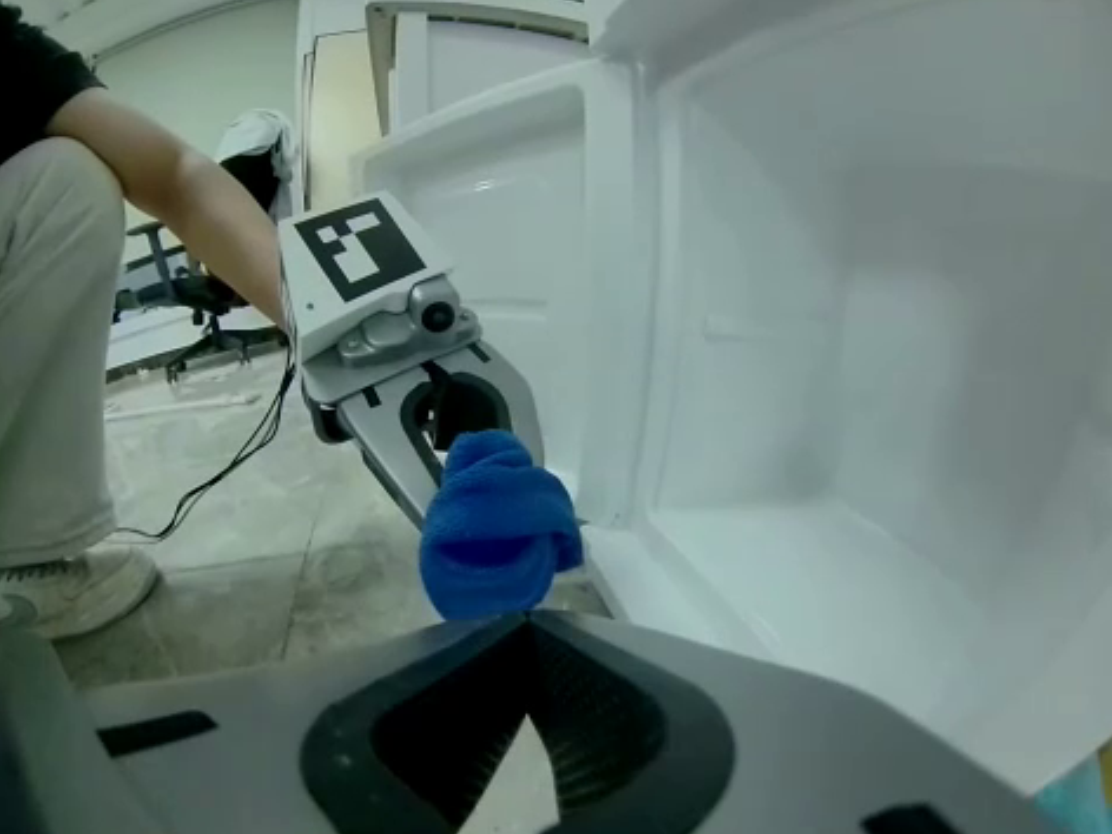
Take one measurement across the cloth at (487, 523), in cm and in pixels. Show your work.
True size ≈ 5.8 cm
Edges: (421, 529), (576, 517)
Size in the image = sqrt((576 - 421)^2 + (529 - 517)^2) = 155 px
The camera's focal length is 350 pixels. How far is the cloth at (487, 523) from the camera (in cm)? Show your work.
Depth = focal length * true size / size in the image = 350 * 5.8 / 155 = 13.1 cm
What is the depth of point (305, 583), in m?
0.303
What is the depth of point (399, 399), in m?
0.178
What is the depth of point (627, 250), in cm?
19.9
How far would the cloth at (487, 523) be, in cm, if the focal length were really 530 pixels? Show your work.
Depth = focal length * true size / size in the image = 530 * 5.8 / 155 = 19.8 cm
